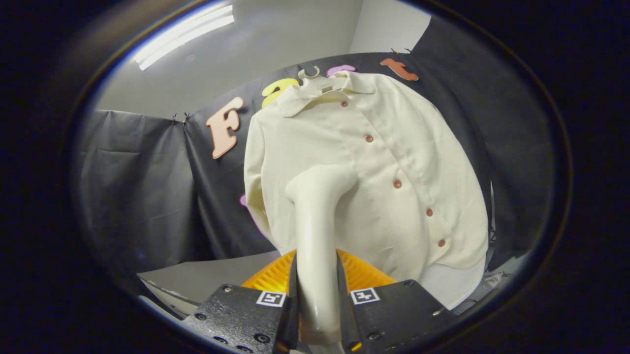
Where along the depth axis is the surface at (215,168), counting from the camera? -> Close to 26.1 inches.
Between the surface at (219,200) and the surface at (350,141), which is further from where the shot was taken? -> The surface at (219,200).
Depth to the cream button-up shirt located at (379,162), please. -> 9.8 inches.
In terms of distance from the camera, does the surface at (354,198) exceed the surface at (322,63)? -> No.
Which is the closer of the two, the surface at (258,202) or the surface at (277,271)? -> The surface at (277,271) is closer to the camera.
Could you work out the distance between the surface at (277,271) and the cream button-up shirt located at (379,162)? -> That's roughly 9.0 inches.
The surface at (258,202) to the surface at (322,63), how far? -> ~39.2 inches
